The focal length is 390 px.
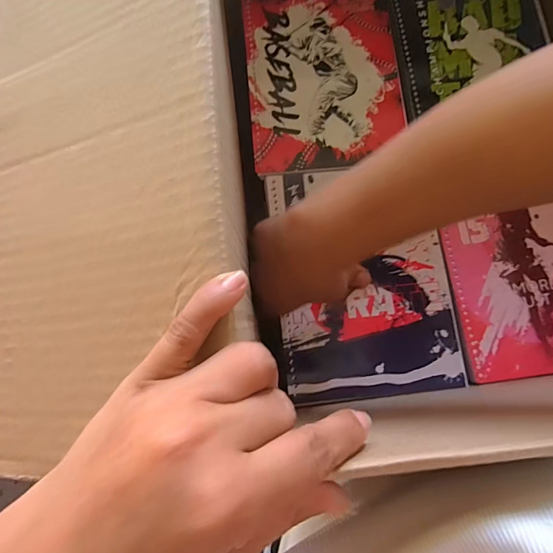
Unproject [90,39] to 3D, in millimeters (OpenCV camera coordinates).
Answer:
(-109, -139, 212)

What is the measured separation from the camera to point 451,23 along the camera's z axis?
0.381 meters

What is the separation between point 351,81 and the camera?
1.211 feet

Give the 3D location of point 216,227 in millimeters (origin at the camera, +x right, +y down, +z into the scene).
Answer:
(-27, -22, 170)

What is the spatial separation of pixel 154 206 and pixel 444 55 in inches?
13.84

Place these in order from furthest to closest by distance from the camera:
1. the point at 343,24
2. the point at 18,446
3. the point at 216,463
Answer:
the point at 343,24 > the point at 18,446 > the point at 216,463

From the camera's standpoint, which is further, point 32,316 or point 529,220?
point 529,220

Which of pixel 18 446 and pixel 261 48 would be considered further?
pixel 261 48

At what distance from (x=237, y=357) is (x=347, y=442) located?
2.18 inches

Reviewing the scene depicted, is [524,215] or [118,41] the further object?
[524,215]

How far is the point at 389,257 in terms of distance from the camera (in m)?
0.349

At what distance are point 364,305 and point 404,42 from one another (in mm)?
266

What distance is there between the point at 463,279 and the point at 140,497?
0.310 metres

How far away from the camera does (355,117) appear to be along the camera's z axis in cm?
36.5

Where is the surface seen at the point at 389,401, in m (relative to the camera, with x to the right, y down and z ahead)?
(0.092, 0.101, 0.335)

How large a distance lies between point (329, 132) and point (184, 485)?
1.057ft

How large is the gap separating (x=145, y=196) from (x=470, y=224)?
0.294 meters

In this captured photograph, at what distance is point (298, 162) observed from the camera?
35.6 cm

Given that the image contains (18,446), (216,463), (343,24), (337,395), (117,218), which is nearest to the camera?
(216,463)

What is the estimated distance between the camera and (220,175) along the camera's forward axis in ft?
0.561

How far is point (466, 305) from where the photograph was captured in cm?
34.6

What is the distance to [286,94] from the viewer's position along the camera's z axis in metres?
0.365

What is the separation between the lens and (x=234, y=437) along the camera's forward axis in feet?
0.449
